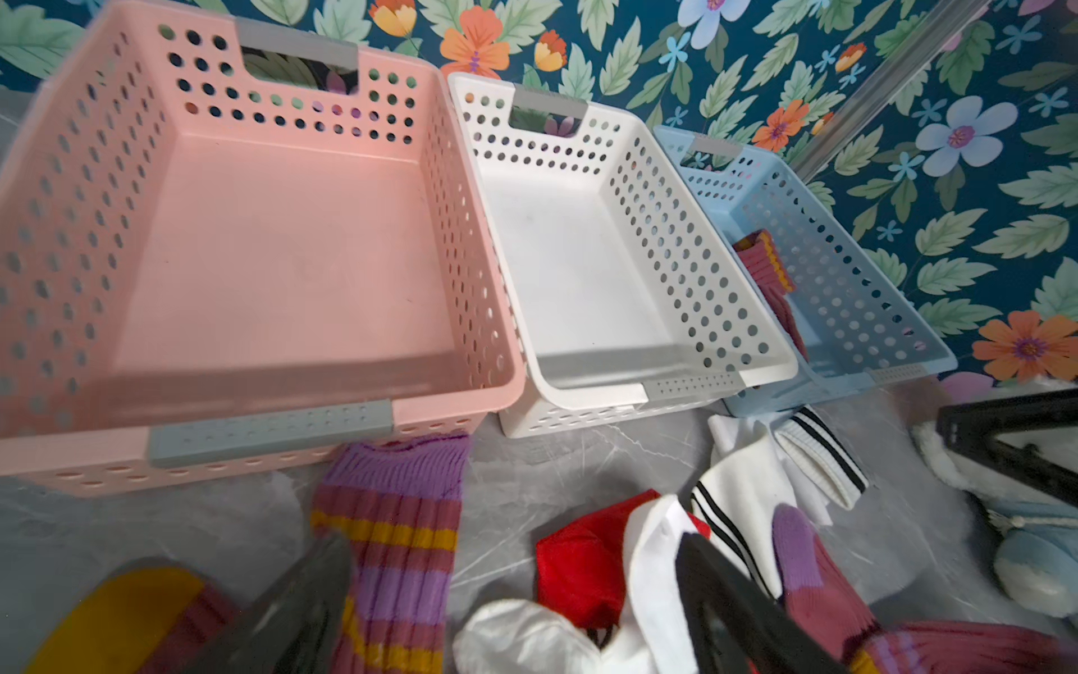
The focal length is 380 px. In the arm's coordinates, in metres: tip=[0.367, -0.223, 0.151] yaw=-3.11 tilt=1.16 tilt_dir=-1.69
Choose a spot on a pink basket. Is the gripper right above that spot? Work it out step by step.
Pink basket: pixel (252, 291)
Going straight down, the gripper lands at: (441, 603)
Gap right in the picture ≈ -0.145 m
Gap up in the picture ≈ 0.160 m
Picture right, in the arm's axes = (cos(yaw), sin(yaw)) = (cos(-3.11), sin(-3.11)) = (-1.000, -0.032)
Picture up, in the arm's axes = (-sin(yaw), cos(yaw)) = (0.032, -1.000)
Move = gap right * picture right + gap up * picture up = -0.145 * (-1.000, -0.032) + 0.160 * (0.032, -1.000) = (0.150, -0.155) m
New position = tip + move = (0.367, -0.223) + (0.150, -0.155) = (0.517, -0.378) m
Distance to move = sqrt(0.150^2 + (-0.155)^2) = 0.216 m
Lined up (within 0.02 m)? 0.216 >= 0.02, so no
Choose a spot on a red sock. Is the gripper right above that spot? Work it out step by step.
Red sock: pixel (825, 607)
Going straight down, the gripper lands at: (441, 603)
Gap right in the picture ≈ 0.259 m
Gap up in the picture ≈ 0.003 m
Picture right, in the arm's axes = (cos(yaw), sin(yaw)) = (cos(-3.11), sin(-3.11)) = (-1.000, -0.032)
Picture up, in the arm's axes = (-sin(yaw), cos(yaw)) = (0.032, -1.000)
Move = gap right * picture right + gap up * picture up = 0.259 * (-1.000, -0.032) + 0.003 * (0.032, -1.000) = (-0.259, -0.011) m
New position = tip + move = (0.367, -0.223) + (-0.259, -0.011) = (0.108, -0.234) m
Distance to move = sqrt((-0.259)^2 + (-0.011)^2) = 0.259 m
Lined up (within 0.02 m)? 0.259 >= 0.02, so no
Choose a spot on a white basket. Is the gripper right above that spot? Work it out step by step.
White basket: pixel (649, 328)
Going straight down, the gripper lands at: (441, 603)
Gap right in the picture ≈ 0.169 m
Gap up in the picture ≈ 0.207 m
Picture right, in the arm's axes = (cos(yaw), sin(yaw)) = (cos(-3.11), sin(-3.11)) = (-1.000, -0.032)
Picture up, in the arm's axes = (-sin(yaw), cos(yaw)) = (0.032, -1.000)
Move = gap right * picture right + gap up * picture up = 0.169 * (-1.000, -0.032) + 0.207 * (0.032, -1.000) = (-0.162, -0.212) m
New position = tip + move = (0.367, -0.223) + (-0.162, -0.212) = (0.205, -0.435) m
Distance to move = sqrt((-0.162)^2 + (-0.212)^2) = 0.267 m
Lined up (within 0.02 m)? 0.267 >= 0.02, so no
